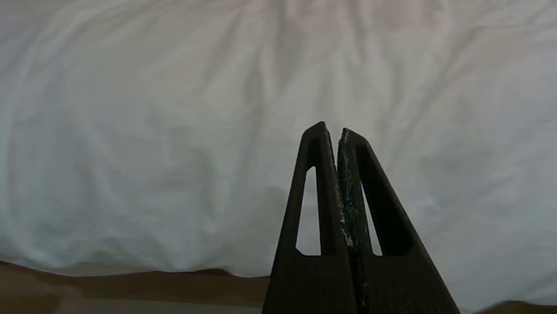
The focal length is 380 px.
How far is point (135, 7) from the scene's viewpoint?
69.3 cm

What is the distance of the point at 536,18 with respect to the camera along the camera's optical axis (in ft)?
2.098

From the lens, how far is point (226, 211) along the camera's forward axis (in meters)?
0.498

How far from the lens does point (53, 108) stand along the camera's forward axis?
0.535 metres

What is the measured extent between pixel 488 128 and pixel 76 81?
55.5 centimetres

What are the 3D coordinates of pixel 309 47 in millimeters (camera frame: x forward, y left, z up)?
(544, -46, 158)

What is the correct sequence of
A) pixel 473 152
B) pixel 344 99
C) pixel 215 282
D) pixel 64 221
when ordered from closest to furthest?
pixel 473 152
pixel 344 99
pixel 64 221
pixel 215 282

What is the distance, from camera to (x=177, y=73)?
552 millimetres

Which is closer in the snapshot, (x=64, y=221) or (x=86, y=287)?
(x=64, y=221)

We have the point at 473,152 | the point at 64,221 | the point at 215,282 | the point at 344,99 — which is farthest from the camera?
the point at 215,282

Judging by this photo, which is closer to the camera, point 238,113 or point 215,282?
point 238,113

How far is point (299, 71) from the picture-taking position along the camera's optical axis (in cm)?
51.3

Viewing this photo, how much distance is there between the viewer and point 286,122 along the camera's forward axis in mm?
475

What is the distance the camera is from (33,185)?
52.8 centimetres

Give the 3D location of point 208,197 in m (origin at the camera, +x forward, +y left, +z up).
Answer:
(0.502, 0.090, -0.054)

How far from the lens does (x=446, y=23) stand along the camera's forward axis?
630 mm

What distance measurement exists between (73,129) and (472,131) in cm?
51.3

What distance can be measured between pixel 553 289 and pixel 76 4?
0.872 metres

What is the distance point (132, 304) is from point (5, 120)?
59.1cm

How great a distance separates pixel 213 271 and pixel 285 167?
200 millimetres

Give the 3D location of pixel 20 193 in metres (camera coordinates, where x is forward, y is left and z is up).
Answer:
(0.526, 0.341, -0.048)

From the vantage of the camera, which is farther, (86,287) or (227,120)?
(86,287)

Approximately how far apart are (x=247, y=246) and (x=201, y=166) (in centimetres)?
12.3
